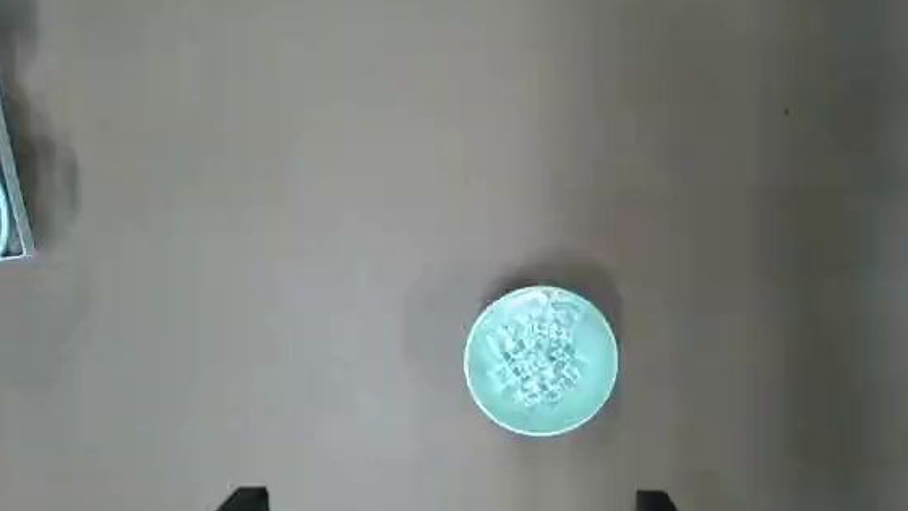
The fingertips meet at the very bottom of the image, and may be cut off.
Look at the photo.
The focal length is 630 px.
What is the lateral distance, with direction, from the gripper tips to the pale green dish at (542,356)? Report lengths in inches.
Answer:
2 to the right
How far should I advance the hand so its fingertips are level with the pale green dish at (542,356)? Report lengths in inches.
Answer:
17
